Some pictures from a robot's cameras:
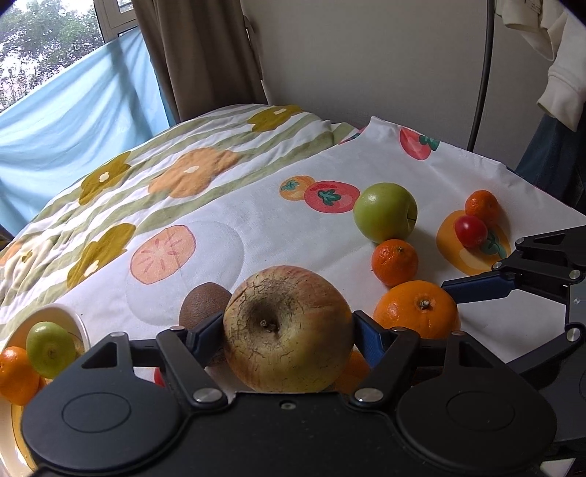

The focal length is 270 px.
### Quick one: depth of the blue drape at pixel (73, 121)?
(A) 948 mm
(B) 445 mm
A

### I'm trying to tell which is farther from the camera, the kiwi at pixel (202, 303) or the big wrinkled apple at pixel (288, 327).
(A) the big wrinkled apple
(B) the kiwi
B

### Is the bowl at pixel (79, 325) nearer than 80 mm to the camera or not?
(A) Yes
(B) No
B

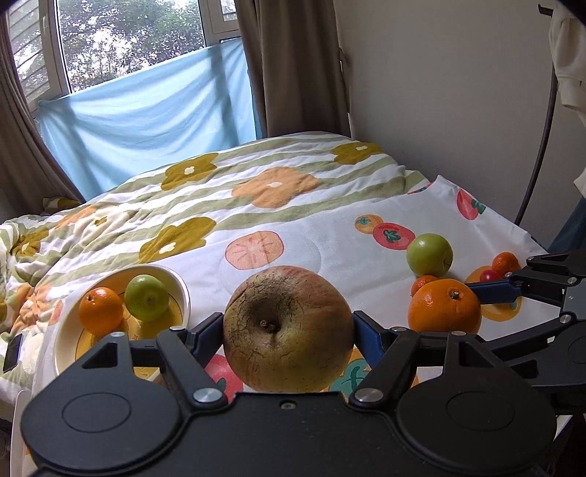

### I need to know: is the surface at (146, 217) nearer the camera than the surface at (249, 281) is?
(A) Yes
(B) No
B

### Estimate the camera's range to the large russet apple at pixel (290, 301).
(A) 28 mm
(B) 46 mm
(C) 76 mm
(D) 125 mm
D

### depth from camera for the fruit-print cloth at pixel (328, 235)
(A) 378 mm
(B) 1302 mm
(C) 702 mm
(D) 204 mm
A

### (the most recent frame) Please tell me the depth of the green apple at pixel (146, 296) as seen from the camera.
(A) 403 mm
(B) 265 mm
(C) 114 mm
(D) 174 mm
B

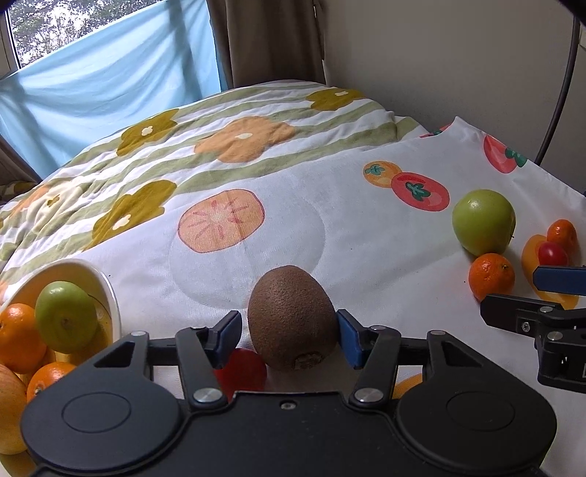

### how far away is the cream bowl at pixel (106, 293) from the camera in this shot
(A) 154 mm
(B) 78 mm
A

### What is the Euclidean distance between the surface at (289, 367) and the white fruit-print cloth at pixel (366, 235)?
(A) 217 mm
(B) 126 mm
B

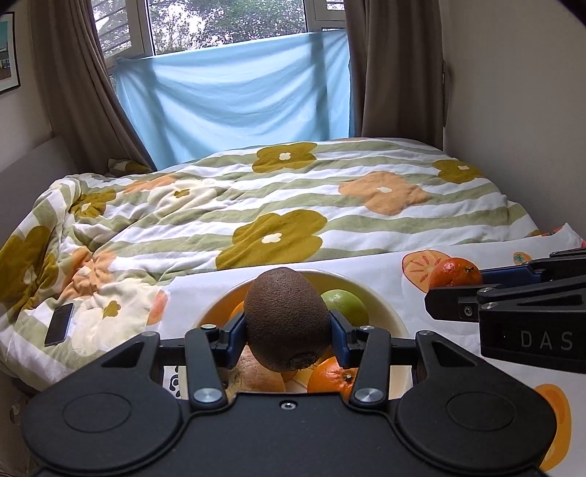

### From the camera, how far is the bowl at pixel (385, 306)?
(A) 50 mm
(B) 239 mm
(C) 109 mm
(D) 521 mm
B

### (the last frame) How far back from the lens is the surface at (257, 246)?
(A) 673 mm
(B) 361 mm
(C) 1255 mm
A

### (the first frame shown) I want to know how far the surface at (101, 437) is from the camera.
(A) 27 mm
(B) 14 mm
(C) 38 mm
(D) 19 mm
C

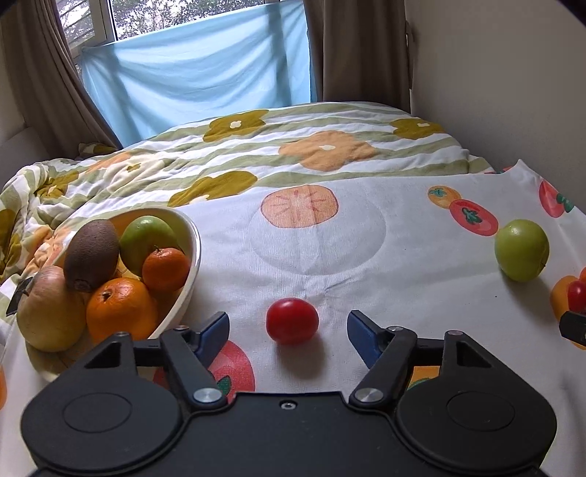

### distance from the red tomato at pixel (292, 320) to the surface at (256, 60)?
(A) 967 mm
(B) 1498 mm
B

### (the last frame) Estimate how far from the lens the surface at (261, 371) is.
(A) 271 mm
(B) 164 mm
B

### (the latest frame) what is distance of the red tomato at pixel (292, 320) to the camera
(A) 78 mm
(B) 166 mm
B

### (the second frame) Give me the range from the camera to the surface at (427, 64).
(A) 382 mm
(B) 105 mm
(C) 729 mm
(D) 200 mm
C

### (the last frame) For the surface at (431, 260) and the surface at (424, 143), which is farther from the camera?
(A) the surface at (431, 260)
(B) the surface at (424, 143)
B

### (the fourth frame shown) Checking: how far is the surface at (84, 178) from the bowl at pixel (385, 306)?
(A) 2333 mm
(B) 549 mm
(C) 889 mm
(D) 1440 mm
D

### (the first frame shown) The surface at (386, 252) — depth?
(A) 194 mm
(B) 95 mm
A

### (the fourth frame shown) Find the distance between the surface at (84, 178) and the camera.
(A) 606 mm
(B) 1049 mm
B

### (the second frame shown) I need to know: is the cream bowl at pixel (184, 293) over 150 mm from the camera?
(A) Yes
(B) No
A

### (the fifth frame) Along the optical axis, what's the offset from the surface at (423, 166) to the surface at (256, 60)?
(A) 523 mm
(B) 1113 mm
A

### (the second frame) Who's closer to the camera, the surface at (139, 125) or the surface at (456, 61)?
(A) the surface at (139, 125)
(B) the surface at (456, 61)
B

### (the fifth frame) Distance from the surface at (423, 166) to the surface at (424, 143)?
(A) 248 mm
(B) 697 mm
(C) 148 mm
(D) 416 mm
C

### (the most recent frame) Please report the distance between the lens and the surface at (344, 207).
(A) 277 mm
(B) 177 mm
A

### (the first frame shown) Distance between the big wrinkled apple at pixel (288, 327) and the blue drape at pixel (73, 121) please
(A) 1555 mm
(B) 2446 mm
A

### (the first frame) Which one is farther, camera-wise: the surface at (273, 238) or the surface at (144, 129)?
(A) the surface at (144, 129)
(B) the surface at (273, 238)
A

